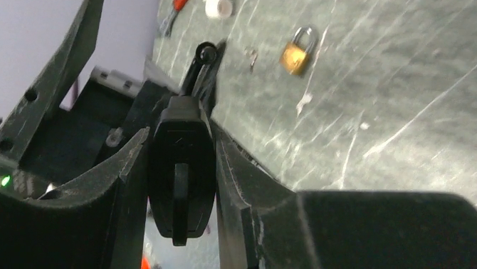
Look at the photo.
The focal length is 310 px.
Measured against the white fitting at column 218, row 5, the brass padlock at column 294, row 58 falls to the right in the image.
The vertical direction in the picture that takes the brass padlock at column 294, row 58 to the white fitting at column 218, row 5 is up.
